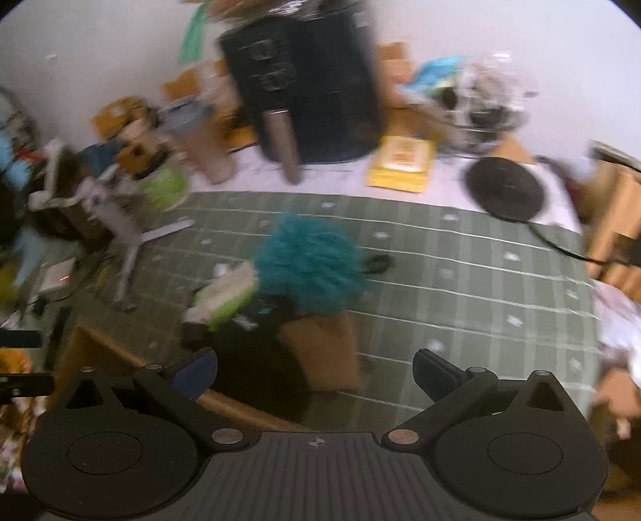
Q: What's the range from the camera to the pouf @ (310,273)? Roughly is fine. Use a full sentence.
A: From where the picture was taken, the pouf @ (310,273) is about 300 mm away.
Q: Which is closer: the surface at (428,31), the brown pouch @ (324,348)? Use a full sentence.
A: The surface at (428,31) and the brown pouch @ (324,348) differ in depth, and the closer of them is the brown pouch @ (324,348).
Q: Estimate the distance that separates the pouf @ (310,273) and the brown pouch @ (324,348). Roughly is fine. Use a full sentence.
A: The brown pouch @ (324,348) lies at a distance from the pouf @ (310,273) of about 92 mm.
